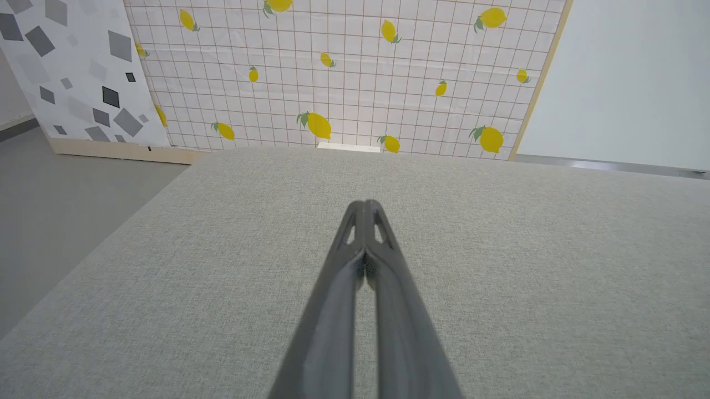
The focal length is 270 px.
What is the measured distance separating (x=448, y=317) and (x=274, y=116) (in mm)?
867

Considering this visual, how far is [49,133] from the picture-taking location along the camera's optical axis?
1024 mm

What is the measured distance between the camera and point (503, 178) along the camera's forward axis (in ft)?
1.231

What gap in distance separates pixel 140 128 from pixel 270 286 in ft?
3.554

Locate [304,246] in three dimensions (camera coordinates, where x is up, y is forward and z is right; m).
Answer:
(-0.055, 0.258, -0.046)

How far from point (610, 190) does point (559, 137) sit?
2.857 ft

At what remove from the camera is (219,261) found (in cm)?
24.6

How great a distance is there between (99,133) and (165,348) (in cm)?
122.0

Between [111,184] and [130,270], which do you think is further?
[111,184]

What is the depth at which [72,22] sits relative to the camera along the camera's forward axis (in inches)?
30.90

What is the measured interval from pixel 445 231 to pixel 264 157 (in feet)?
0.929

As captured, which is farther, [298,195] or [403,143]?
[403,143]

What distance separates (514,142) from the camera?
90.0cm

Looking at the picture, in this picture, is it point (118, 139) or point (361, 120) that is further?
point (118, 139)

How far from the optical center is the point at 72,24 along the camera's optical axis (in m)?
0.788

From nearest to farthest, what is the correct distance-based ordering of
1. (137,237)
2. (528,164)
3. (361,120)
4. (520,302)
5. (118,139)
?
(520,302), (137,237), (528,164), (361,120), (118,139)

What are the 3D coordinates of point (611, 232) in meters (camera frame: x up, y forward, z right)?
(-0.047, 0.280, 0.277)

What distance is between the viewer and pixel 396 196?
0.326 metres

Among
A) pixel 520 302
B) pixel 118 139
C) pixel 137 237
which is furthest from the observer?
pixel 118 139

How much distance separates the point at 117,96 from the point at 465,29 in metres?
1.141

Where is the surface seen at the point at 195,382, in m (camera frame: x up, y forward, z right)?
(-0.122, 0.165, -0.099)

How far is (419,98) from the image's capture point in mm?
854

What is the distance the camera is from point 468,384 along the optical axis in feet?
0.537
